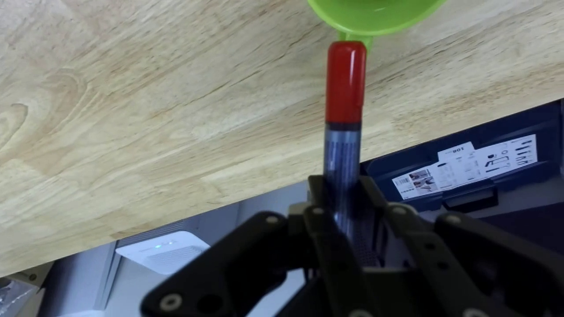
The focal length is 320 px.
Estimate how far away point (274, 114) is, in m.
0.36
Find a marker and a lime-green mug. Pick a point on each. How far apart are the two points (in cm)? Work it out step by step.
Marker: pixel (343, 119), depth ≈ 15.0 cm
Lime-green mug: pixel (379, 21), depth ≈ 18.5 cm
Difference in the image plane ≈ 6.6 cm
Depth difference = 18.5 - 15.0 = 3.5 cm
Total distance = √(difference in the image plane² + depth difference²) = √(6.6² + 3.5²) = 7.5 cm
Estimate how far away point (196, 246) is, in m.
1.05
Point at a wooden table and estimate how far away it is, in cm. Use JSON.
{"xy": [176, 110], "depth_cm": 36.3}
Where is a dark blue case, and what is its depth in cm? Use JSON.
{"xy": [467, 164], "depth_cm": 71.9}
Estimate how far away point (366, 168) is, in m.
0.74
